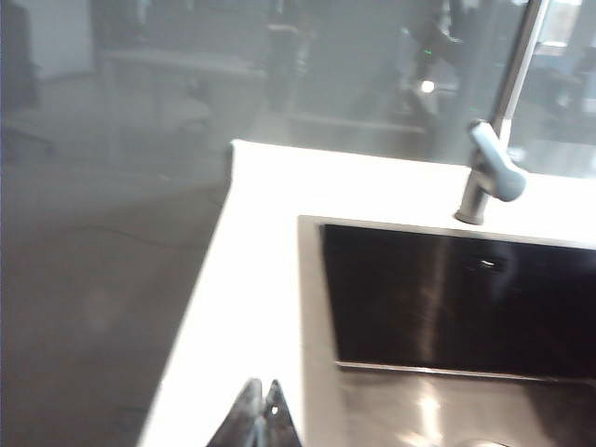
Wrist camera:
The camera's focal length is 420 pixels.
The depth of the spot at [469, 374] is 57.8 centimetres.
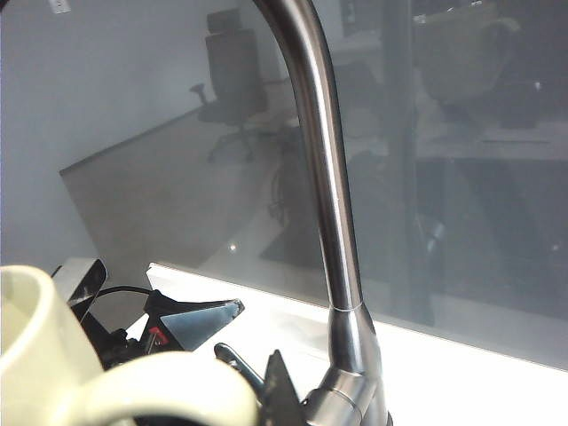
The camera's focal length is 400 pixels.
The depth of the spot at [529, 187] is 26.7 centimetres.
